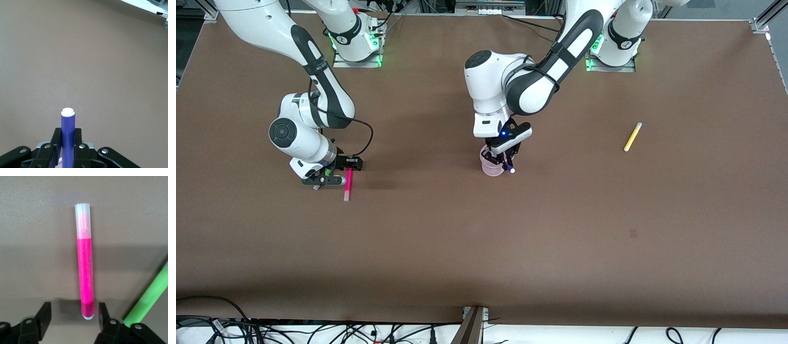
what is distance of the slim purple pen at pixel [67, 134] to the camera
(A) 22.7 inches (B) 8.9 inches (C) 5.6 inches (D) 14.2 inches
C
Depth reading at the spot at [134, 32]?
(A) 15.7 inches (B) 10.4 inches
A
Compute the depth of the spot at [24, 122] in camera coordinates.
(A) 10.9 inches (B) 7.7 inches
A
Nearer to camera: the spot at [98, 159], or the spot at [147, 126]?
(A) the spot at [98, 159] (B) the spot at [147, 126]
A
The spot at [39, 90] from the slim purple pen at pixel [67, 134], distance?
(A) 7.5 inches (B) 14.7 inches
A
